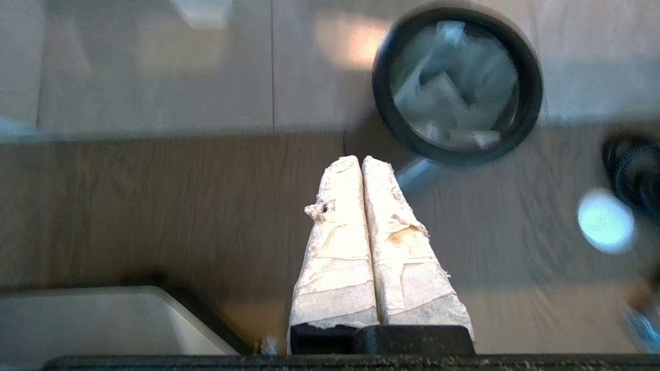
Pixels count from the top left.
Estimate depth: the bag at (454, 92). 52.0 centimeters.
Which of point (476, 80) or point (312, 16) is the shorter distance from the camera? Point (476, 80).
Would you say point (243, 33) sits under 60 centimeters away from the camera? No.
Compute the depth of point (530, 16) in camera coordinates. 79.0 centimeters.
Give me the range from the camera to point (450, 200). 72.7 centimeters.
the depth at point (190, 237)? 70.4 centimeters.
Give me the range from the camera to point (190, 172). 72.1 centimeters.
